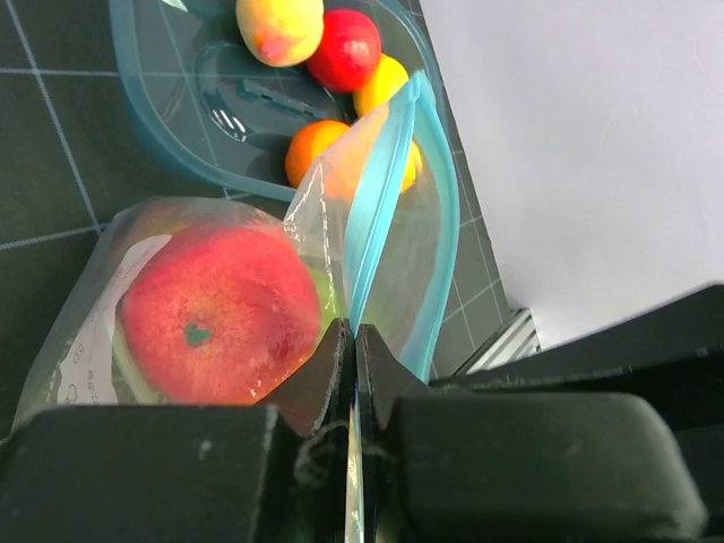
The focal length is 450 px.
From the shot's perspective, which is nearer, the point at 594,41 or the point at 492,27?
the point at 594,41

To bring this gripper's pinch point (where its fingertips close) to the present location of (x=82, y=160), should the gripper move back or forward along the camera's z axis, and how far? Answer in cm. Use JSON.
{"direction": "forward", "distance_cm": 15.1}

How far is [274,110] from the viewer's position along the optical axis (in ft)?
1.404

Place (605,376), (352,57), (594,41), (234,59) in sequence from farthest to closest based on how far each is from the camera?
(594,41) > (352,57) > (234,59) > (605,376)

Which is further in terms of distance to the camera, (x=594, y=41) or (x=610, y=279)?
(x=610, y=279)

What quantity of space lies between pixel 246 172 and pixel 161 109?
8.3 cm

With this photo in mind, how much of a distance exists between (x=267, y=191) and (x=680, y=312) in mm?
301

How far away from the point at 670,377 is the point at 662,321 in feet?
0.061

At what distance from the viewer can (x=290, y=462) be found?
0.041 metres

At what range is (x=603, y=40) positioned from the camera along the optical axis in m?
0.601

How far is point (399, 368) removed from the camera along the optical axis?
3.91 inches

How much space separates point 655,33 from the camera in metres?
0.565

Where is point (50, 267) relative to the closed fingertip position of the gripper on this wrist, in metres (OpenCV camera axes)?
(-0.195, -0.022, 0.129)

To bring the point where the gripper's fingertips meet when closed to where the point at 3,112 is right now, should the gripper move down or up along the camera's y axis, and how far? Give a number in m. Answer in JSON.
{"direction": "up", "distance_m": 0.118}

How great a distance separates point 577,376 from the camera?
14.7 centimetres

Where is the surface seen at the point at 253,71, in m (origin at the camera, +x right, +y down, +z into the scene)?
(-0.103, -0.191, 0.417)

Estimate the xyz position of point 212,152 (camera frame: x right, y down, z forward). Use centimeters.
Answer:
(-12.8, -10.3, 37.4)

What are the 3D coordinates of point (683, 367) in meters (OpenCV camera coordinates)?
(0.103, 0.030, 0.140)

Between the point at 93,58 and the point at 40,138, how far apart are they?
0.248 ft

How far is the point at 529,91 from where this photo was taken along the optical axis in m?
0.677

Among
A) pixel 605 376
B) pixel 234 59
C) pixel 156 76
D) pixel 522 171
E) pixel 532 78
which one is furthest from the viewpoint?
pixel 522 171

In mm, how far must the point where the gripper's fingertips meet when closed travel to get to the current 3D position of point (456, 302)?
502

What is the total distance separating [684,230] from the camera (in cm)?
60.7

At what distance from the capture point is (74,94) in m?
0.302

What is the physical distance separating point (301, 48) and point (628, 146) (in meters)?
0.482

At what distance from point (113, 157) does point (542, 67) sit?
1.984 ft

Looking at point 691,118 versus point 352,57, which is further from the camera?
point 691,118
